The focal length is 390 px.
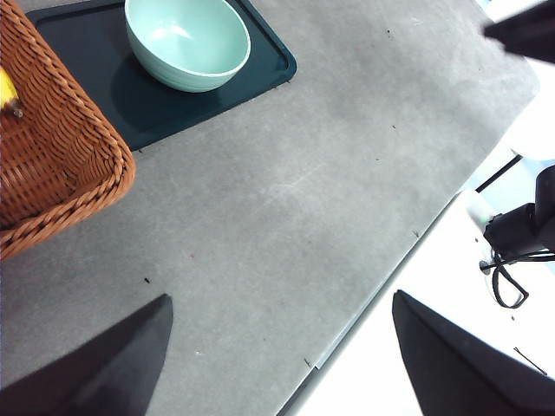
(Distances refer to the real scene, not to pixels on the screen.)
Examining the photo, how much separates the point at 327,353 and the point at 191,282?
145 mm

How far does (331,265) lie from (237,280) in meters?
0.107

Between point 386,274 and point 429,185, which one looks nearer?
point 386,274

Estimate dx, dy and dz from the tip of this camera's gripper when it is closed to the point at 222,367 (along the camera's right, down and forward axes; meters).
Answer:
(-0.052, 0.101, 0.201)

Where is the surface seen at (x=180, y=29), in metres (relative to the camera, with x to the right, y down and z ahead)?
(-0.114, -0.199, 0.438)

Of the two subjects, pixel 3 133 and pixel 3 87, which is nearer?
pixel 3 87

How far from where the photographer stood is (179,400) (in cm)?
30.0

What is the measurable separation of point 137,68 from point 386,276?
1.132 feet

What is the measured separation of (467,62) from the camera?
0.728 meters

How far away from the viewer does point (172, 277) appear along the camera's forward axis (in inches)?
13.18

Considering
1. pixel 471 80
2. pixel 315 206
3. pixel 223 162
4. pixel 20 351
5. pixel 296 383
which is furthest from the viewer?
pixel 471 80

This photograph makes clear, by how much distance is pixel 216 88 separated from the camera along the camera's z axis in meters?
0.438

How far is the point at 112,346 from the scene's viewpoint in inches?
3.52

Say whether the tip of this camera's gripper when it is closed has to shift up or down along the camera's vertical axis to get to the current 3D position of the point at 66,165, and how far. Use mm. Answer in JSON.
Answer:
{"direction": "up", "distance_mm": 65}

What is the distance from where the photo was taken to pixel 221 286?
35.1 cm

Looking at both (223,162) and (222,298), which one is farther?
(223,162)

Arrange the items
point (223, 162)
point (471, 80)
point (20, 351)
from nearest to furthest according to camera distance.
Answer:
1. point (20, 351)
2. point (223, 162)
3. point (471, 80)

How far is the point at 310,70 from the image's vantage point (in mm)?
524

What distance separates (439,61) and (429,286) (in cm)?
42.1

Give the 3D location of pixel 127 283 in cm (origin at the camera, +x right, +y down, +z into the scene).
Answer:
(-12.6, 6.0, 31.7)

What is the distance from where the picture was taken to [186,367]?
0.312m

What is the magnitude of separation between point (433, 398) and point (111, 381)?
7.5 cm

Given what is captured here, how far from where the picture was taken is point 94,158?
300 millimetres

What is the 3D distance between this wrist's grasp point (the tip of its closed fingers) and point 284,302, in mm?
255

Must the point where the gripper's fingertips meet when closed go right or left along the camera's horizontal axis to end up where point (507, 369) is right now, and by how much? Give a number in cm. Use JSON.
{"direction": "right", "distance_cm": 4.3}

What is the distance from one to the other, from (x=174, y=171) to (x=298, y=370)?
216 millimetres

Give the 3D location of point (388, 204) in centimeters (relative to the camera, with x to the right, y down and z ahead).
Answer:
(12.8, -0.5, 48.6)
